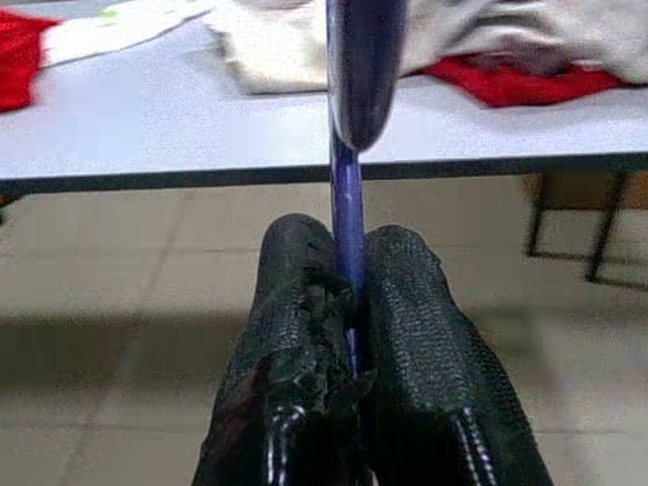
For this image, determine the depth of the surface at (x=378, y=295). Use cm. Digits only.
7.6
Between the surface at (x=156, y=153) and the surface at (x=161, y=37), what's closest to the camera?
surface at (x=156, y=153)
Does the surface at (x=296, y=11) appear deeper in the image than the surface at (x=368, y=134)?
Yes.
